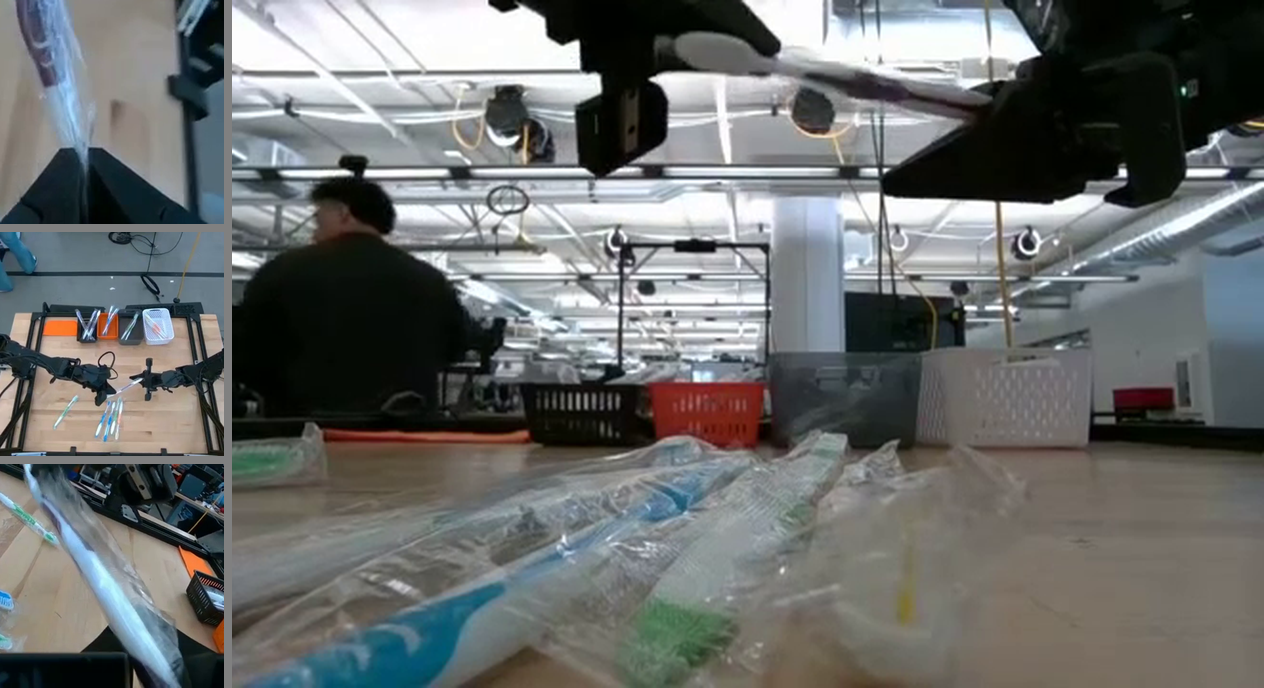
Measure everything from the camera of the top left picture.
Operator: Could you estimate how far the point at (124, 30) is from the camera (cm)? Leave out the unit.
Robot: 44.5
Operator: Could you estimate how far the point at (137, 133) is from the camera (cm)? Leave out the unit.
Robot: 39.6
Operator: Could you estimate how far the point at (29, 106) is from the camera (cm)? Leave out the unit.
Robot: 32.7
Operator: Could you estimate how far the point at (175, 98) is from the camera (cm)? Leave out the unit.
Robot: 45.5
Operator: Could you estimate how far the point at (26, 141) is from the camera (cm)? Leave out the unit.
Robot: 31.3
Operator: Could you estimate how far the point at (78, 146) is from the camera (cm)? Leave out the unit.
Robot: 10.6
